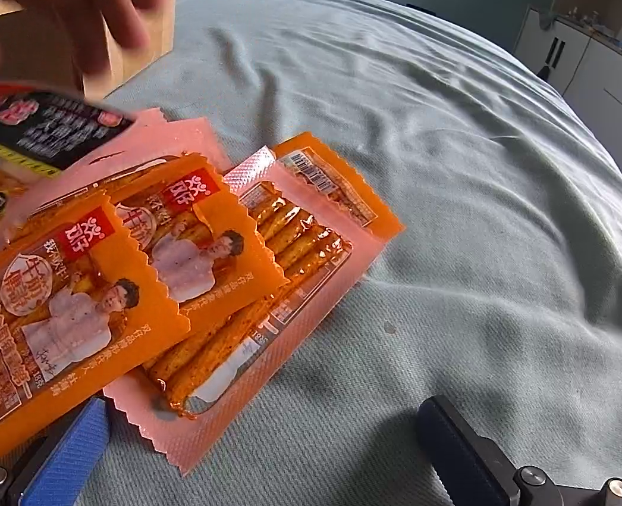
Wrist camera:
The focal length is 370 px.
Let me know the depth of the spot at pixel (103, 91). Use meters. 0.203 meters.
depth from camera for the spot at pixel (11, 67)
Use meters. I'd say 0.165 meters.
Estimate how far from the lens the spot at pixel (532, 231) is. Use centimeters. Approximately 18.6 centimeters.
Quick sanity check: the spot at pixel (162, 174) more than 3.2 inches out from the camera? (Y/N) Y
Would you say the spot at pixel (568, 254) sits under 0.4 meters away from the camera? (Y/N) Y
